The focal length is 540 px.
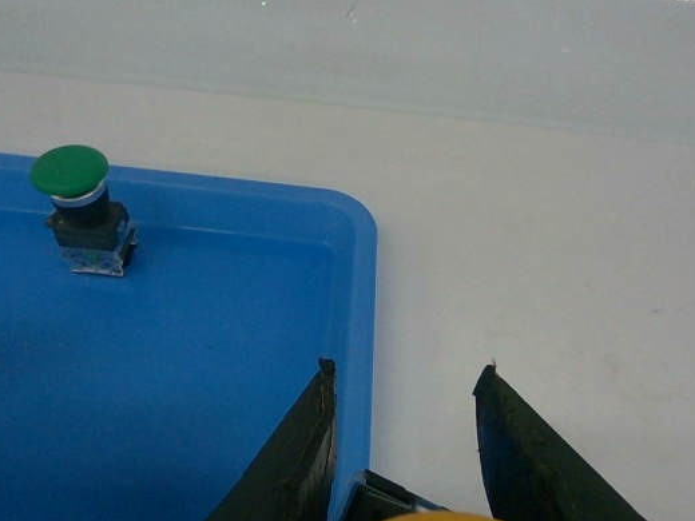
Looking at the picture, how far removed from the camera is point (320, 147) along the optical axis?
1.432ft

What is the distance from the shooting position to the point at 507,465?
82 mm

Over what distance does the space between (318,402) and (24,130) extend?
0.43m

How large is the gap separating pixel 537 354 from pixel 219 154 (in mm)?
273

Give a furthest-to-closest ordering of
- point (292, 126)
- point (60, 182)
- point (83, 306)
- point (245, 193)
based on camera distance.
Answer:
point (292, 126) > point (245, 193) > point (83, 306) > point (60, 182)

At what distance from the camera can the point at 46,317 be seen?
30.2cm

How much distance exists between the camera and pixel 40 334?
29.5 cm

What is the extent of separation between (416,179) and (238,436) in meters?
0.24

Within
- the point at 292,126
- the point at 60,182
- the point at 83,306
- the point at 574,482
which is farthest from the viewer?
the point at 292,126

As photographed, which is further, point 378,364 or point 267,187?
point 267,187

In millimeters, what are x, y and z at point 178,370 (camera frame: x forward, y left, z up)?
(287, 90, -59)

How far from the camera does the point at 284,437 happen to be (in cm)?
7.9

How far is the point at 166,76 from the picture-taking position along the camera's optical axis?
1.605ft

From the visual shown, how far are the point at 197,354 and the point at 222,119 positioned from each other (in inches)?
9.18

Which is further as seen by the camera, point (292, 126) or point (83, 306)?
point (292, 126)

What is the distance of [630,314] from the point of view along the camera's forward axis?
0.34m

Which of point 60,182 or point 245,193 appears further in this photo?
point 245,193

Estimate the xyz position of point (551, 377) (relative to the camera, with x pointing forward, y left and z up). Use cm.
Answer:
(30.7, -11.8, -6.8)

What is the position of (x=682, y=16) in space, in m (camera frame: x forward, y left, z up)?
(0.458, -0.288, 0.210)

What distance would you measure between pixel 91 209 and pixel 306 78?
0.26m

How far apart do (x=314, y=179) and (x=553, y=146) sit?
0.22 m

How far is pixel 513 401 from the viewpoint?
88 millimetres

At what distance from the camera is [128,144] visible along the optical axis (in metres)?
0.42
